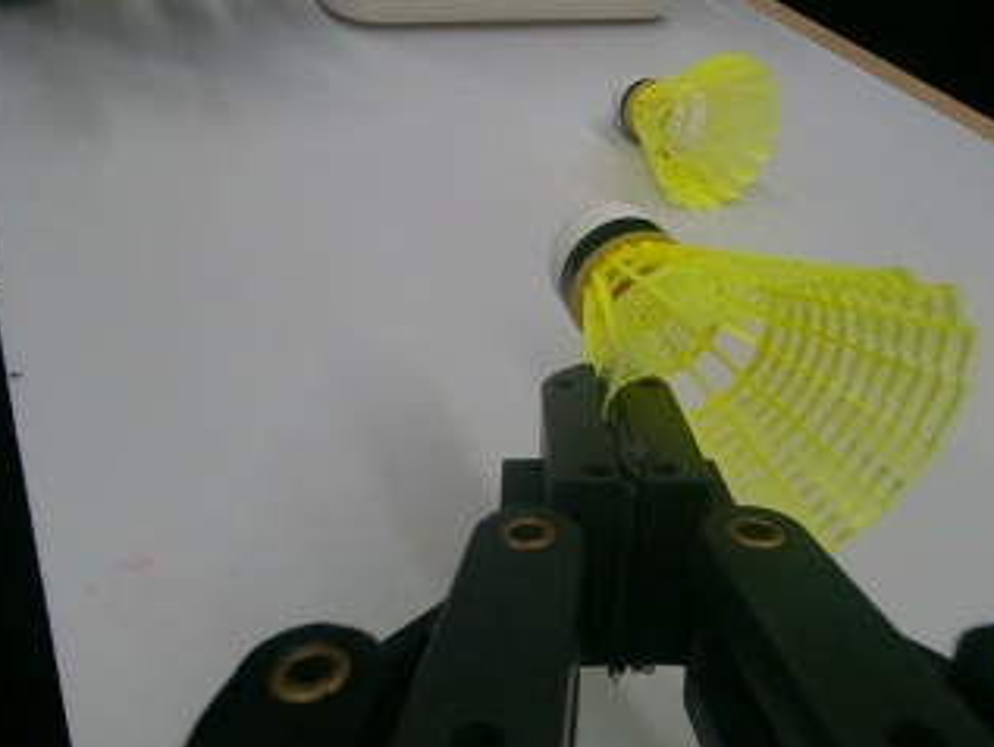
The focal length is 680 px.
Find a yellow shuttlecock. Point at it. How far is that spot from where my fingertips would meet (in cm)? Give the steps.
Where the fingertips would meet: pixel (595, 416), depth ≈ 11.2 cm
Yellow shuttlecock: pixel (697, 117), depth ≈ 31.6 cm
Forward = object depth - fingertip depth = 31.6 - 11.2 = 20.4 cm
Right of the fingertips ≈ 6.4 cm
Down from the fingertips ≈ -12.7 cm
Distance = sqrt(forward^2 + right^2 + down^2) = sqrt(20.4^2 + 6.4^2 + (-12.7)^2) = 24.9 cm
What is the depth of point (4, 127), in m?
0.265
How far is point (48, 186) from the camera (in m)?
0.244
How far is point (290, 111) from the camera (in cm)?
30.6
